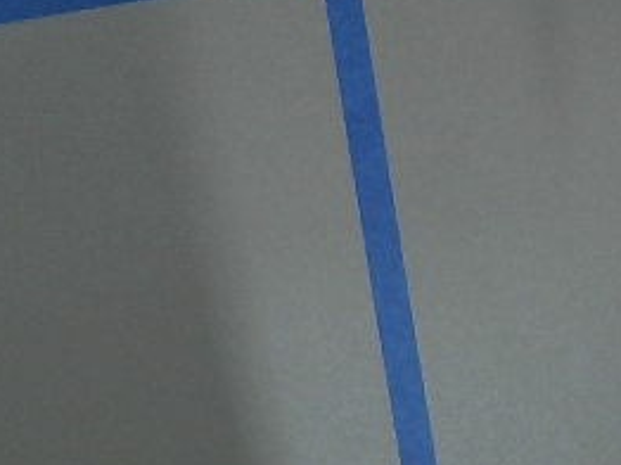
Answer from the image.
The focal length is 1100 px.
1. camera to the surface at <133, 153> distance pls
Approximately 30.5 centimeters
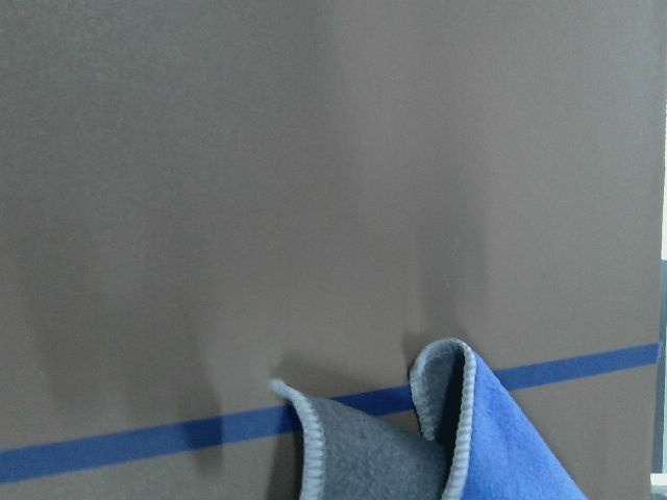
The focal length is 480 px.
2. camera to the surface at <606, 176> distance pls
Approximately 21.7 centimeters
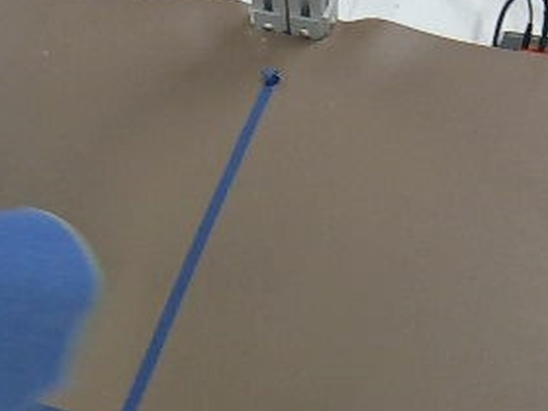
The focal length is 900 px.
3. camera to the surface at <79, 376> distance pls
Approximately 62.2 centimeters
